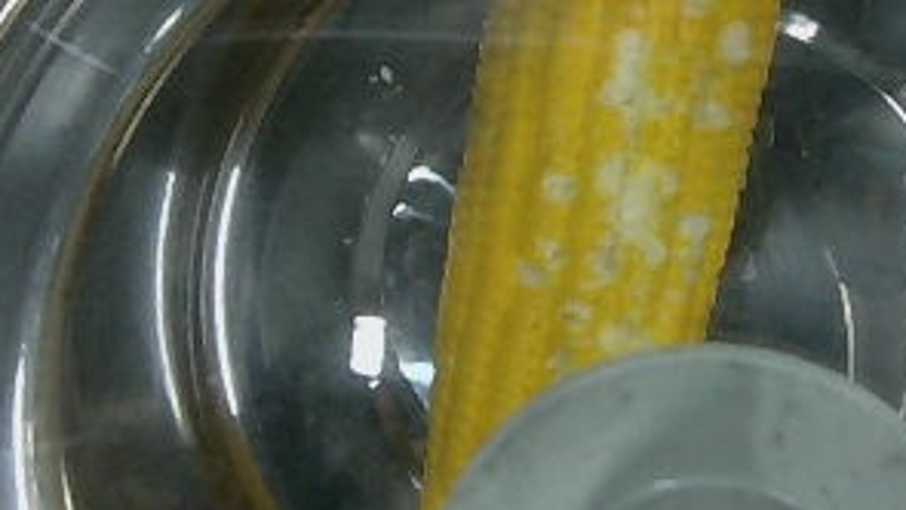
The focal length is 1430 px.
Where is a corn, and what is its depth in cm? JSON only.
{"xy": [628, 44], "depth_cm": 24.0}
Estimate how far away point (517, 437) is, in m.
0.185
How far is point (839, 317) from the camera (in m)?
0.304
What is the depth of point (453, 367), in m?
0.264
